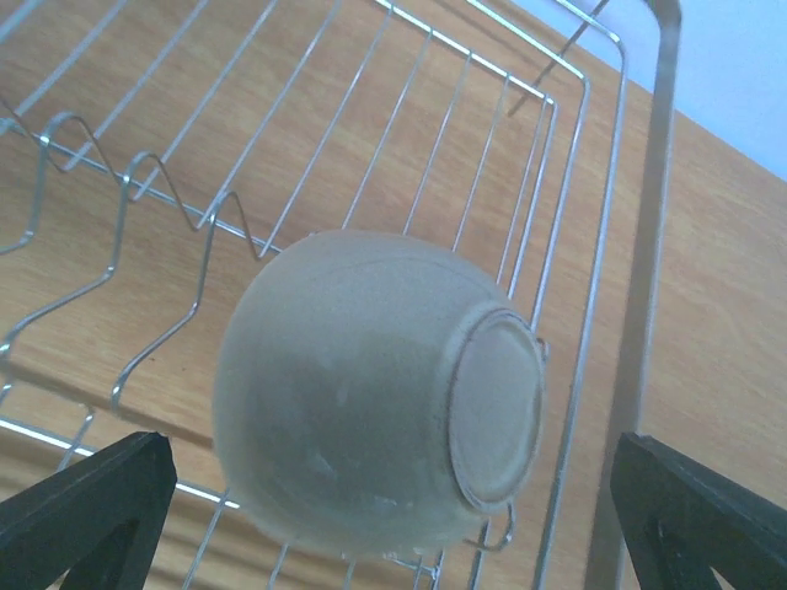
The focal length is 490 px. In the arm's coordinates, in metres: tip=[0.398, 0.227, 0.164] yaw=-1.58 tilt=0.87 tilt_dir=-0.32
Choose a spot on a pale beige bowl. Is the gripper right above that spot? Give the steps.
Pale beige bowl: pixel (378, 402)
Spot straight below the gripper: (352, 465)
Offset right in the picture ≈ 0.004 m
Offset up in the picture ≈ 0.015 m
Picture right, in the arm's axes = (cos(yaw), sin(yaw)) = (cos(-1.58), sin(-1.58)) = (-0.009, -1.000)
Picture up, in the arm's axes = (-sin(yaw), cos(yaw)) = (1.000, -0.009)
Move = offset right · picture right + offset up · picture up = 0.004 · (-0.009, -1.000) + 0.015 · (1.000, -0.009) = (0.015, -0.004) m
Target = tip + move = (0.398, 0.227) + (0.015, -0.004) = (0.413, 0.223) m
Length of the move = √(0.015² + (-0.004)²) = 0.016 m
Lined up (within 0.02 m)? 0.016 < 0.02, so yes
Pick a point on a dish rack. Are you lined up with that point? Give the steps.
Dish rack: pixel (518, 92)
Spot straight below the gripper: (352, 465)
Offset right in the picture ≈ 0.151 m
Offset up in the picture ≈ 0.267 m
Picture right, in the arm's axes = (cos(yaw), sin(yaw)) = (cos(-1.58), sin(-1.58)) = (-0.009, -1.000)
Picture up, in the arm's axes = (-sin(yaw), cos(yaw)) = (1.000, -0.009)
Move = offset right · picture right + offset up · picture up = 0.151 · (-0.009, -1.000) + 0.267 · (1.000, -0.009) = (0.266, -0.153) m
Target = tip + move = (0.398, 0.227) + (0.266, -0.153) = (0.664, 0.074) m
Length of the move = √(0.266² + (-0.153)²) = 0.307 m
Lined up (within 0.02 m)? 0.307 ≥ 0.02, so no
